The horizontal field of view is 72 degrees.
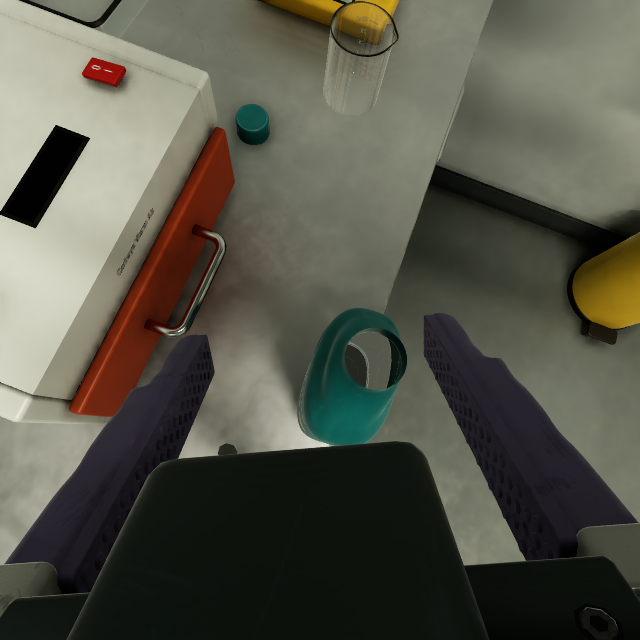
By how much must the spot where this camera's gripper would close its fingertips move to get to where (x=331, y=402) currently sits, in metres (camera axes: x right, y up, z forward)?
(0.008, -0.041, 0.099)

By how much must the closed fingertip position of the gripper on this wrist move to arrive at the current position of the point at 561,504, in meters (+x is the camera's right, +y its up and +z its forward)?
(0.044, -0.023, -0.091)

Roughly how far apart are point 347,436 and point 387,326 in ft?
0.248

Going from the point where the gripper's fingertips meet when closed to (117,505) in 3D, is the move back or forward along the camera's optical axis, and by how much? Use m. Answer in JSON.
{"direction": "back", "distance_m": 0.078}

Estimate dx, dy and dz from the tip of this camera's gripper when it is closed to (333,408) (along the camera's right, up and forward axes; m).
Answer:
(0.009, -0.045, 0.100)

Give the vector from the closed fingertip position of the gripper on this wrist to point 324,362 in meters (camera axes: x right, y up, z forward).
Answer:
(0.004, -0.018, 0.119)

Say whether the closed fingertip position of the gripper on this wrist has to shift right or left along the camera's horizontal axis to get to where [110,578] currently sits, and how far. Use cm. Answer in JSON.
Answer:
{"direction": "left", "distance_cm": 1.6}

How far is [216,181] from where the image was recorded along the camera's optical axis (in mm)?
431

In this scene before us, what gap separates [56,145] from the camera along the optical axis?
1.086 ft

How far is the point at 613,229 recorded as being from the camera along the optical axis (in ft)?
4.662

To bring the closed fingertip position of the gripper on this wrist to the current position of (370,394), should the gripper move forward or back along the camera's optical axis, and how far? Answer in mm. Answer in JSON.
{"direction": "forward", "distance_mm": 80}

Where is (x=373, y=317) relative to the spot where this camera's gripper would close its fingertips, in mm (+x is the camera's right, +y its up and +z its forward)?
(37, 11, 125)

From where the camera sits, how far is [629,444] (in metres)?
1.358

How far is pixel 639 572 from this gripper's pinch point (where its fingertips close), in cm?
11.8

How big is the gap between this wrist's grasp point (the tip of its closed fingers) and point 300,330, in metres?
0.310

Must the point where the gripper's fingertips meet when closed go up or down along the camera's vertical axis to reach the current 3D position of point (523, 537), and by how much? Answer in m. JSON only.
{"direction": "down", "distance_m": 0.034}

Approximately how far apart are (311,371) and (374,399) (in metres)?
0.062

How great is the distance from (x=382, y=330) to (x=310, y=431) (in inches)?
4.29

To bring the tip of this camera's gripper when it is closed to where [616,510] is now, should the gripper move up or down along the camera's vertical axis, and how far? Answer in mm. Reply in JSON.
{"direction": "down", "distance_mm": 23}

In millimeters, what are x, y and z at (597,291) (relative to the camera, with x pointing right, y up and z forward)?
(839, 86, 1331)
